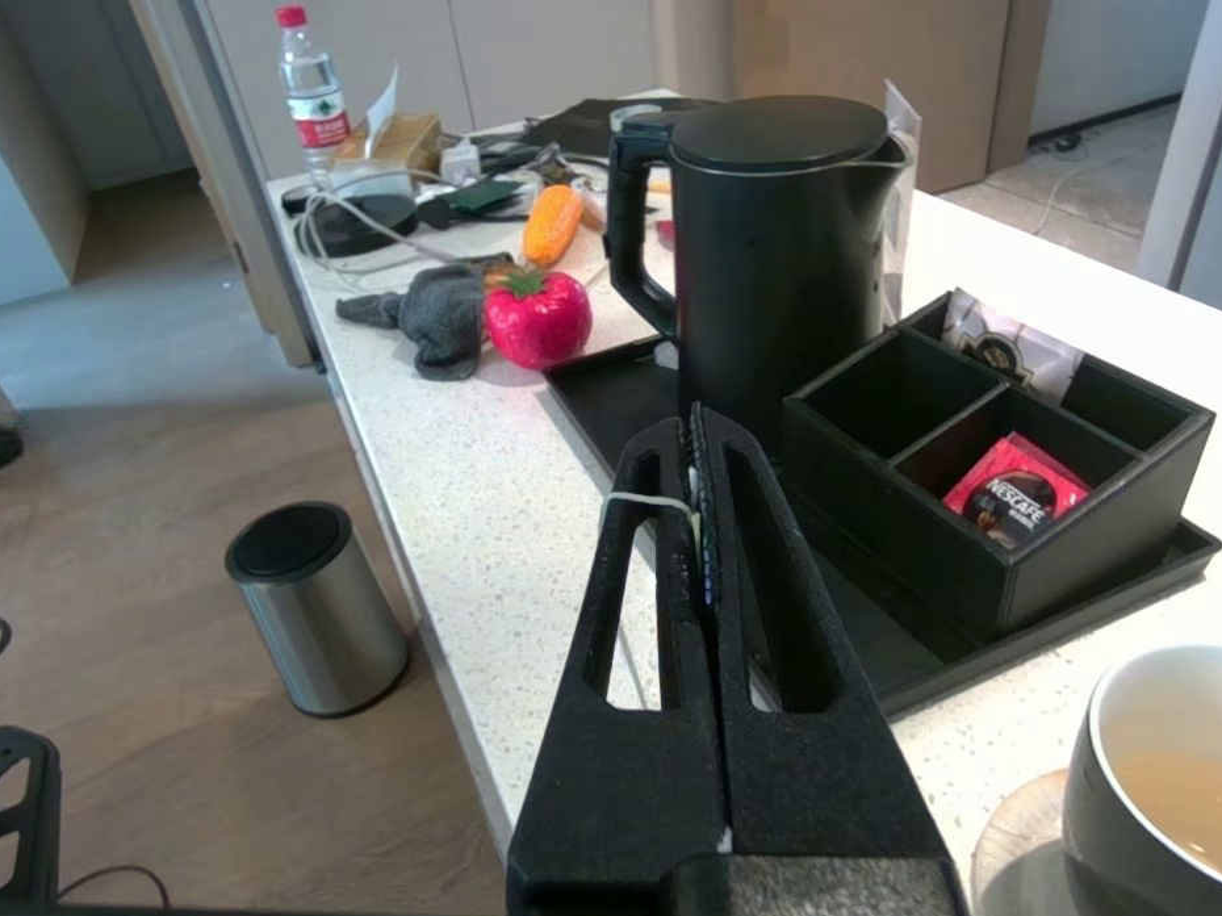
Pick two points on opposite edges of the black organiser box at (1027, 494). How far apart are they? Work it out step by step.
True size ≈ 19.5 cm
Opposite edges: (802, 389), (1156, 555)
Size in the image = √((1156 - 802)² + (555 - 389)²) = 391 px
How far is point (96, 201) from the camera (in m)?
4.58
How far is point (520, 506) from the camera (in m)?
0.54
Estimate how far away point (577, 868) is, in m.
0.07
